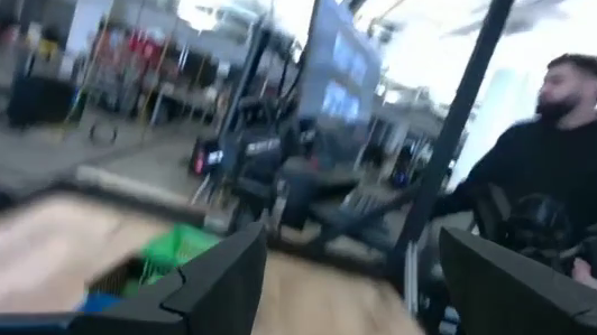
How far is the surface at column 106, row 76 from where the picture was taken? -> The surface at column 106, row 76 sits about 445 cm away.
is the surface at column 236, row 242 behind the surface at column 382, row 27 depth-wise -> No
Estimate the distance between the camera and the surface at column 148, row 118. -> The surface at column 148, row 118 sits about 460 cm away.
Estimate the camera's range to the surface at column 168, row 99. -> About 464 cm from the camera.
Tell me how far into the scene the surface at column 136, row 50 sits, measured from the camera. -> Approximately 451 cm.
